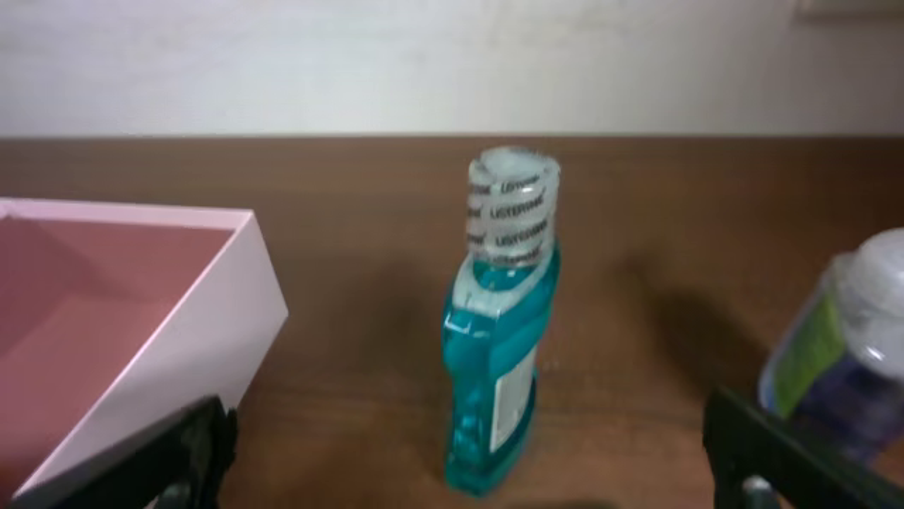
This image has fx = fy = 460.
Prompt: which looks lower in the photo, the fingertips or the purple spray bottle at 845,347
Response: The fingertips.

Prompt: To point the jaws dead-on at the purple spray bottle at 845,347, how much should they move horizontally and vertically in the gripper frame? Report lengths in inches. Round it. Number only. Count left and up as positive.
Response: -7, -2

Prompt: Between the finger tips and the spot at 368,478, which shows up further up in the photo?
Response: The finger tips.

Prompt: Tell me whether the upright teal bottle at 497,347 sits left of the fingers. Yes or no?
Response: No.

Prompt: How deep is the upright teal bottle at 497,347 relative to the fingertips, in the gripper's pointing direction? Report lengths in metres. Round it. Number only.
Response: 0.07

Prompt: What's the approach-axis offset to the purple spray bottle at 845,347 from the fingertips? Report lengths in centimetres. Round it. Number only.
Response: 9

